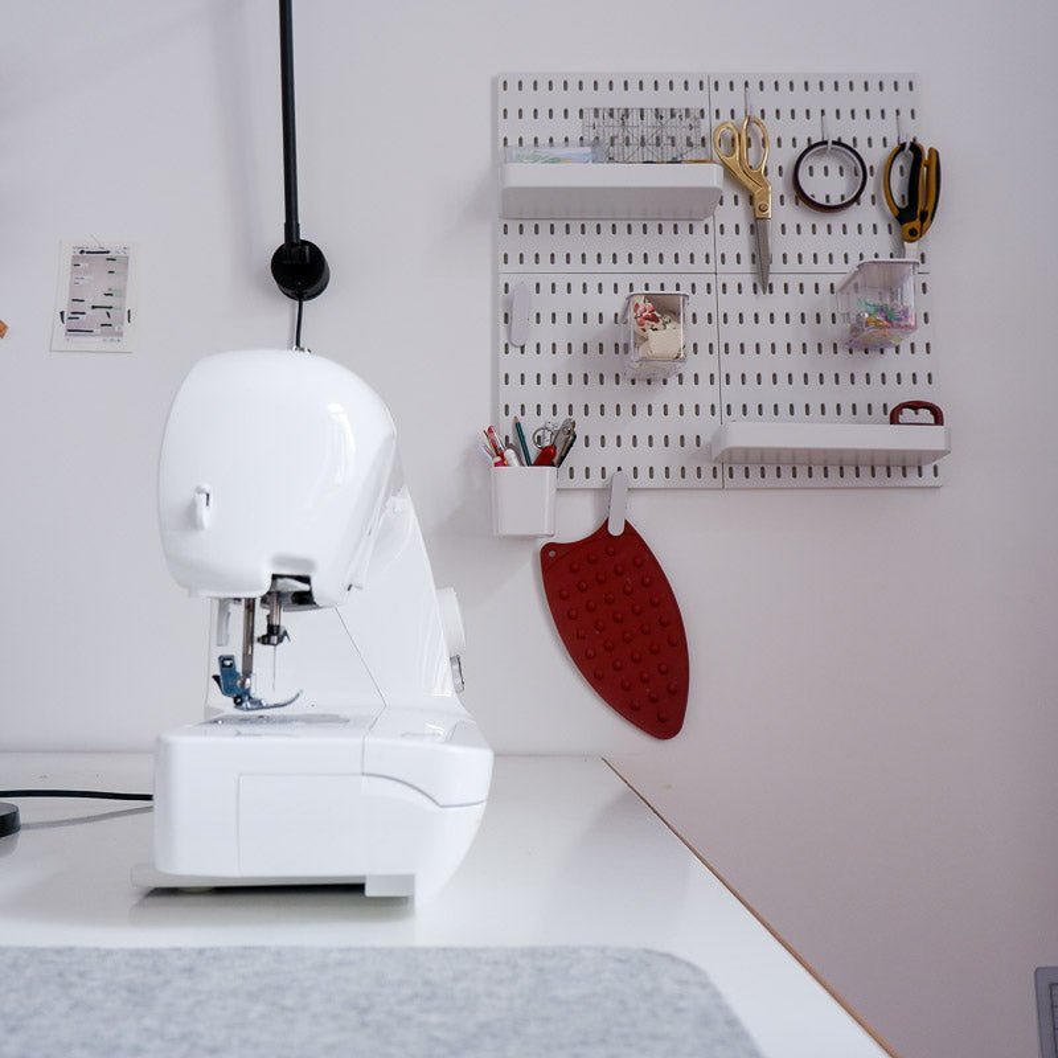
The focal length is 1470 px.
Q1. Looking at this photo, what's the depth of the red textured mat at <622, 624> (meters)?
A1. 1.71

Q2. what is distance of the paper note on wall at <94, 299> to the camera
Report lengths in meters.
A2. 1.76

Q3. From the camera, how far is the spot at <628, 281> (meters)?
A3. 1.76

